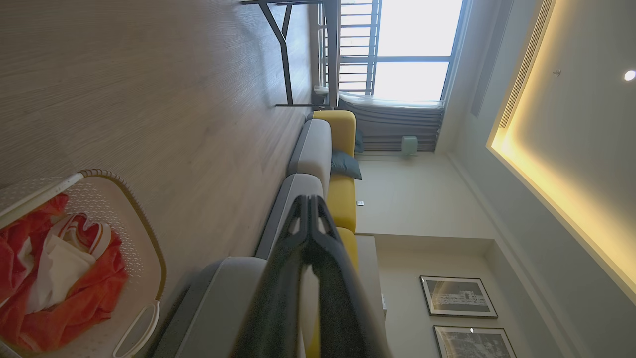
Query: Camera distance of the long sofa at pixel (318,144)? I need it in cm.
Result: Roughly 237.8 cm.
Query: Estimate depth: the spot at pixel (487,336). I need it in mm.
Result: Roughly 2096 mm.
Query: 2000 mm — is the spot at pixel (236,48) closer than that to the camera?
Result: Yes.
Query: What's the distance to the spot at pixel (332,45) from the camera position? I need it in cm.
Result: Roughly 123.1 cm.
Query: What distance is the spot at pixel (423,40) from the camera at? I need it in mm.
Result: Roughly 3291 mm.
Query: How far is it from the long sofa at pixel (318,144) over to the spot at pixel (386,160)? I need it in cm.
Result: Roughly 180.3 cm.
